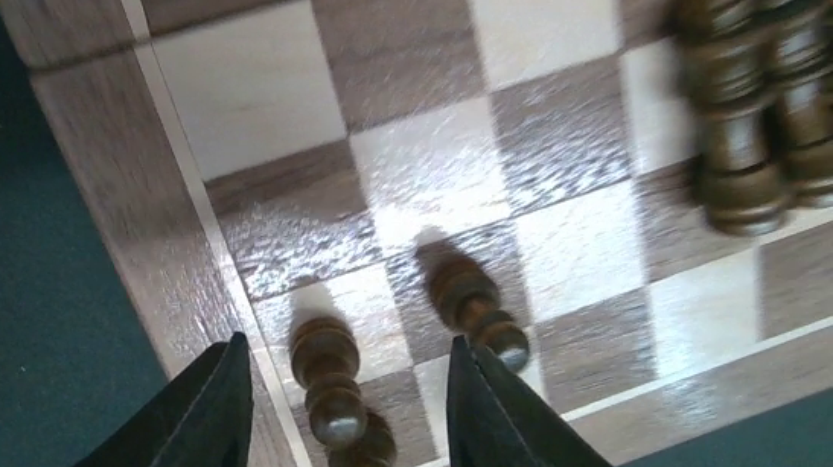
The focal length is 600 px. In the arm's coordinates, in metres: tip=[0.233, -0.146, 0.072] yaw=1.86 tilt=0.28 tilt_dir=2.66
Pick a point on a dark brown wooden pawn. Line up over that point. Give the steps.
Dark brown wooden pawn: pixel (323, 346)
Where the gripper would land: (320, 278)
Offset right in the image ≈ 0.000 m
Offset up in the image ≈ -0.014 m
Image right, in the arm's axes = (cos(yaw), sin(yaw)) = (cos(1.86), sin(1.86)) = (-0.285, 0.958)
Image up, in the arm's axes = (-sin(yaw), cos(yaw)) = (-0.958, -0.285)
Move = offset right × image right + offset up × image up = 0.000 × (-0.285, 0.958) + (-0.014) × (-0.958, -0.285) = (0.013, 0.004) m
New position = tip + move = (0.233, -0.146) + (0.013, 0.004) = (0.246, -0.142) m
Length of the move = √(0.013² + 0.004²) = 0.014 m
Lined up already (within 0.02 m)? 0.014 < 0.02, so yes
